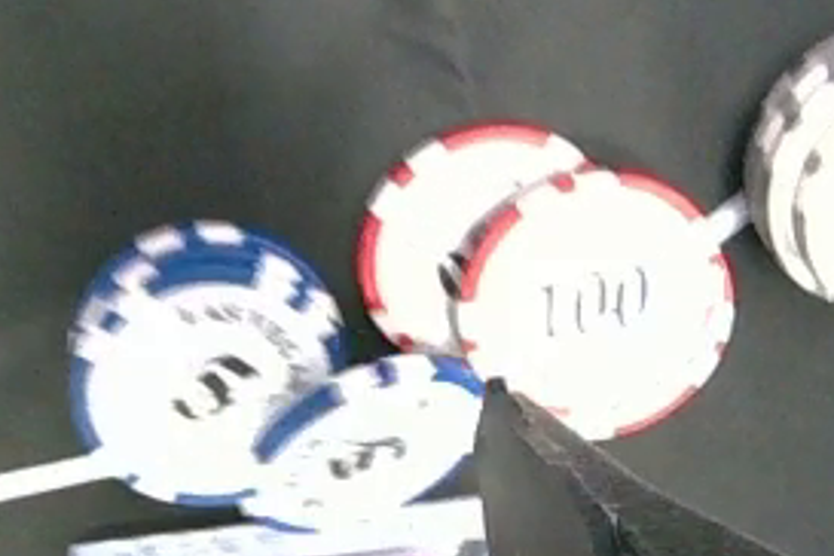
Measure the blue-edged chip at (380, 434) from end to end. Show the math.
Physical size ≈ 4.0 cm
Edge pixels: (251, 512), (474, 379)
Size in pixels = √((474 − 251)² + (512 − 379)²) = 260 px
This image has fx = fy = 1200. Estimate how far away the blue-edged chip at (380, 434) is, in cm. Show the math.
Depth = focal length × physical size / size in pixels = 1200 × 4.0 / 260 = 18.5 cm
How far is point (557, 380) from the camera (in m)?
0.182
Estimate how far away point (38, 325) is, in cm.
17.9
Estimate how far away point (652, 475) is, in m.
0.203
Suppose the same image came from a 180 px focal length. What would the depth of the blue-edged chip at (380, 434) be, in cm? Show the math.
Depth = focal length × physical size / size in pixels = 180 × 4.0 / 260 = 2.8 cm
